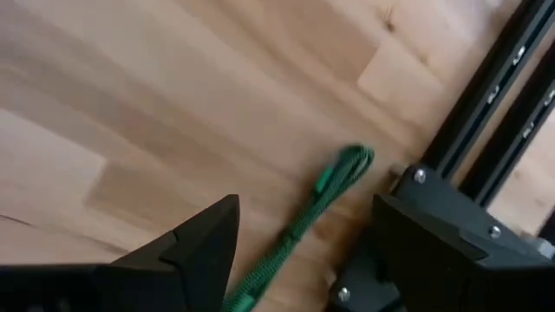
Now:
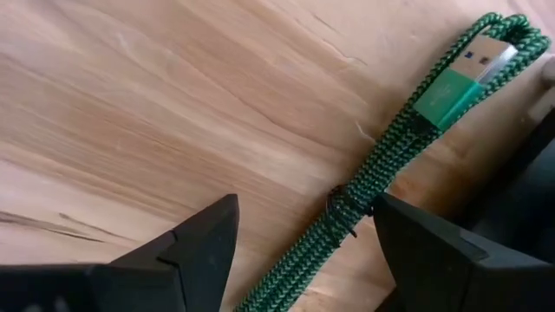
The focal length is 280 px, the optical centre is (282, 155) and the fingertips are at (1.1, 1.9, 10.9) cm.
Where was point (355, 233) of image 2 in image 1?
[292, 258]
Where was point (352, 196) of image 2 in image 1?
[292, 233]
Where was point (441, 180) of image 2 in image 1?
[347, 227]
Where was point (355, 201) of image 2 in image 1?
[294, 236]
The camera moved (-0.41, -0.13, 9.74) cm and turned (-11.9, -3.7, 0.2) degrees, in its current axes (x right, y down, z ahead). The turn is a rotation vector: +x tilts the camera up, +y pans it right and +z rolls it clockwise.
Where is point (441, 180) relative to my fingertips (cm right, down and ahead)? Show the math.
Match in image 1: (347, 227)
Lens distortion: small
With the camera's turn undone = (347, 227) rotated by (11.9, 3.7, -0.2) degrees = (364, 168)
Shift in x = 364 - 441 = -77 px
Pixels from centre = 364 - 282 = 82 px
Depth = (focal length × move right - pixels from centre × move ahead) / shift = (280 × (-0.41) - 82 × 9.74) / (-77) = (-114.8 - 798.68) / (-77) = -913.48 / (-77) = 11.9 cm
Right of the camera = (x - centre x) × depth / focal length = (441 - 282) × 11.9 / 280 = 6.8 cm
Down from the camera = (y - centre y) × depth / focal length = (180 - 155) × 11.9 / 280 = 1.1 cm
Offset = (right, down, depth) - fingertips = (6.8, 1.1, 11.9) - (1.1, 1.9, 10.9) = (5.7, -0.8, 1.0) cm
Would the fingertips close on that exact spot? no
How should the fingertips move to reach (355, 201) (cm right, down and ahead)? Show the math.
Match in image 1: (294, 236)
Lens distortion: small
With the camera's turn undone = (294, 236) rotated by (11.9, 3.7, -0.2) degrees = (312, 176)
Shift in x = 312 - 355 = -43 px
Pixels from centre = 312 - 282 = 30 px
Depth = (focal length × move right - pixels from centre × move ahead) / shift = (280 × (-0.41) - 30 × 9.74) / (-43) = (-114.8 - 292.2) / (-43) = -407 / (-43) = 9.5 cm
Right of the camera = (x - centre x) × depth / focal length = (355 - 282) × 9.5 / 280 = 2.5 cm
Down from the camera = (y - centre y) × depth / focal length = (201 - 155) × 9.5 / 280 = 1.6 cm
Offset = (right, down, depth) - fingertips = (2.5, 1.6, 9.5) - (1.1, 1.9, 10.9) = (1.4, -0.3, -1.4) cm
Would the fingertips close on that exact spot? yes
